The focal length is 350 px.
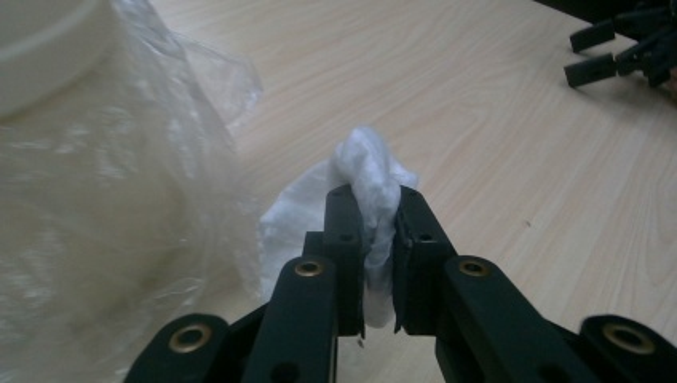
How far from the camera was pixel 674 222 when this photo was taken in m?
0.26

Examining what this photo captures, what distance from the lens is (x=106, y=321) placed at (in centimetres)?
13.4

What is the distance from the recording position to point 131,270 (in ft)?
0.44

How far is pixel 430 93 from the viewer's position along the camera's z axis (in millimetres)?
329

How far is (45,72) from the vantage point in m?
0.10

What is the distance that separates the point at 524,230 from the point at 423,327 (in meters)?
0.19

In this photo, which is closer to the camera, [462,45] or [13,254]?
[13,254]

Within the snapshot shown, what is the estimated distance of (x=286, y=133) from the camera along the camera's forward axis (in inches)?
10.86

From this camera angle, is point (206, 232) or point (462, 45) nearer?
point (206, 232)

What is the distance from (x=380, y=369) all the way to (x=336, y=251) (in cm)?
13.0

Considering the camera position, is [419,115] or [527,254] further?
[419,115]

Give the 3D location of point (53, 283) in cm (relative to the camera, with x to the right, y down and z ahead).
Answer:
(-9.6, 3.1, 11.5)

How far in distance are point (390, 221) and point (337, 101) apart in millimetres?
232

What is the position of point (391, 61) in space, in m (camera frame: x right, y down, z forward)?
(0.055, -0.134, 0.356)

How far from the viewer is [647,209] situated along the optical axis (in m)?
0.26

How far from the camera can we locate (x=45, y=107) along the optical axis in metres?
0.10

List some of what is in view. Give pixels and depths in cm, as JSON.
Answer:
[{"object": "crumpled white tissue", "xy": [366, 171], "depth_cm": 9.8}]

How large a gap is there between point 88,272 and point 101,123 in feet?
0.17
